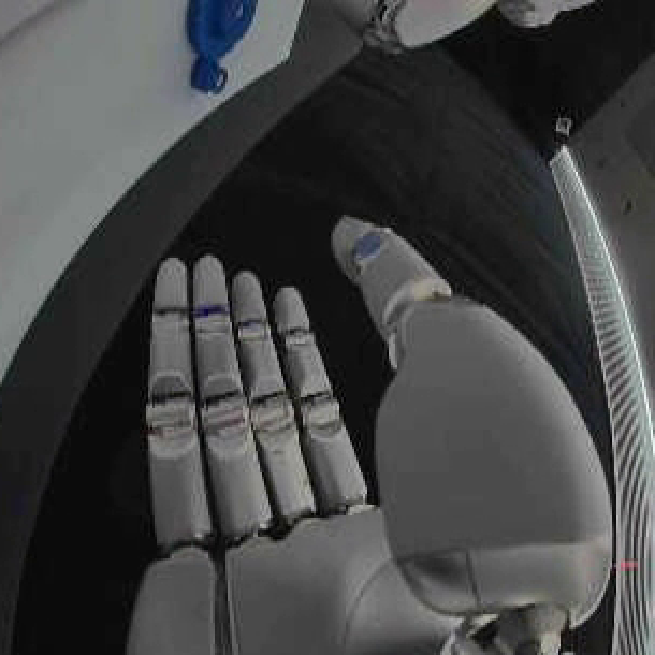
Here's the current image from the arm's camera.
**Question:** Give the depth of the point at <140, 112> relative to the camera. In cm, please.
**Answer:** 13.8 cm

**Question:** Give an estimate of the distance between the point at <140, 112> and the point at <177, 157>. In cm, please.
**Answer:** 7.5 cm

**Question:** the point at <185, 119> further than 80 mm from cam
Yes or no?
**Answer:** yes

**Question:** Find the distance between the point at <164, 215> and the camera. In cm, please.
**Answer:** 23.1 cm

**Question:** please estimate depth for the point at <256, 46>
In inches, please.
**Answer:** 8.6 in

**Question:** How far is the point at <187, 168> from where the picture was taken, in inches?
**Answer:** 9.3 in

